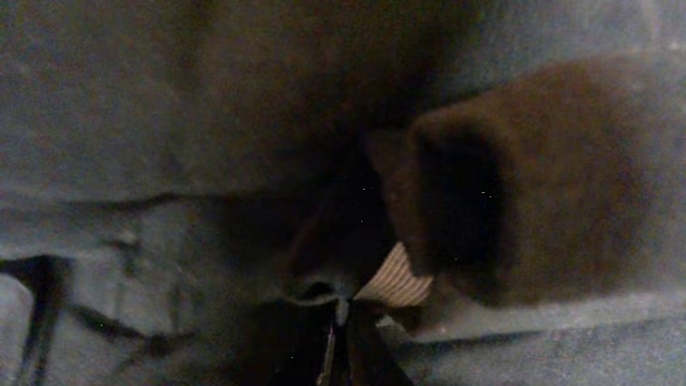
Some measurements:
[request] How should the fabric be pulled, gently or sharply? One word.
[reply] Gently
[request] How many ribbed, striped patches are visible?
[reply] There is one ribbed, striped patch.
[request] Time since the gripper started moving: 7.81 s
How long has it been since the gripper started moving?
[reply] It has been 7.81 s since the gripper started moving.
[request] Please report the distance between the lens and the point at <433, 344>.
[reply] Approx. 11.7 centimetres
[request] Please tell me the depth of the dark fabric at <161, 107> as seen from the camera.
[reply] Approx. 10.3 centimetres
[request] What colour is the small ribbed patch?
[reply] Light tan or beige
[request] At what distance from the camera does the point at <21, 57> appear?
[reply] Approx. 9.8 centimetres
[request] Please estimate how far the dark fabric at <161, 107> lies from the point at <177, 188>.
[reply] Approx. 2.4 centimetres
